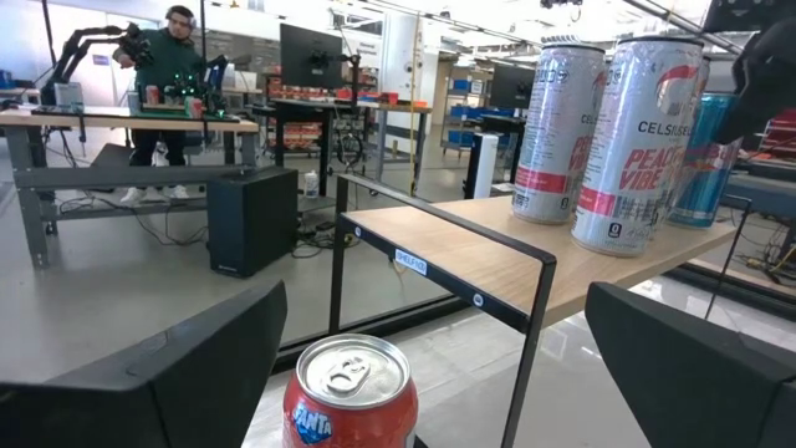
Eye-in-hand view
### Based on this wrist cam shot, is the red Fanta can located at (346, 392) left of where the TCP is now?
Yes.

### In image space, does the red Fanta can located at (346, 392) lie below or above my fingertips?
Below.

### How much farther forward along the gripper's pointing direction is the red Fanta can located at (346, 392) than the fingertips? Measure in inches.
~1.8 in.

